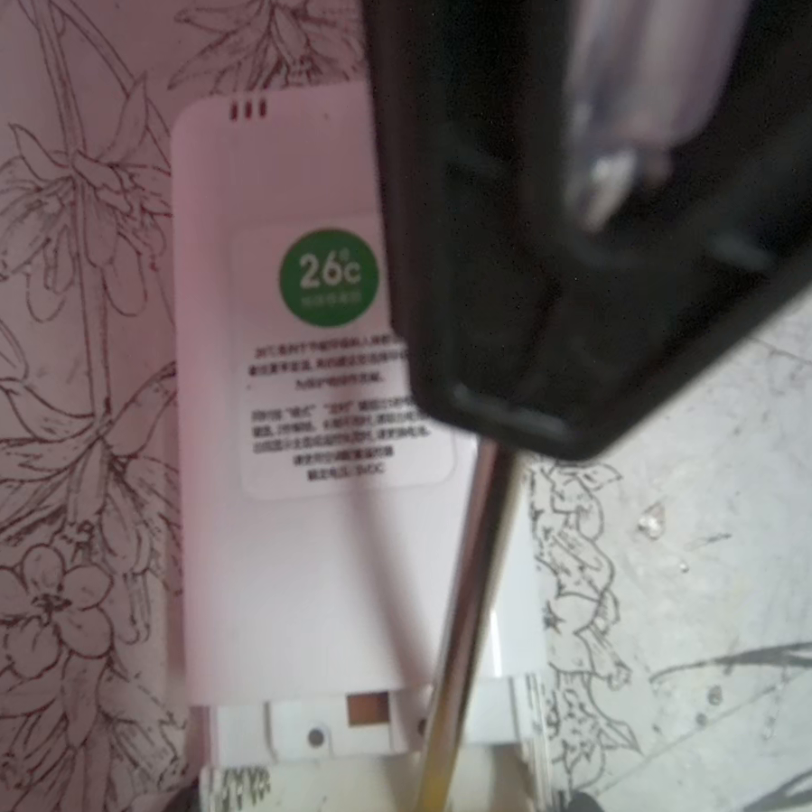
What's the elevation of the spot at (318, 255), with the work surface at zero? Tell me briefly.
Its height is 0.019 m.
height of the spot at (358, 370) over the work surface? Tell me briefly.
Its height is 0.019 m.
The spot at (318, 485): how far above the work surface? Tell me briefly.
It's 0.018 m up.
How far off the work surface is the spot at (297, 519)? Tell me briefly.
It's 0.018 m up.
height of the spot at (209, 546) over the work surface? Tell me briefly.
It's 0.017 m up.
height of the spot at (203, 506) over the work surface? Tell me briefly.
It's 0.017 m up.
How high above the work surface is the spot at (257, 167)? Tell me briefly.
It's 0.019 m up.
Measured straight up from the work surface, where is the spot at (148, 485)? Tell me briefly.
Its height is 0.000 m.
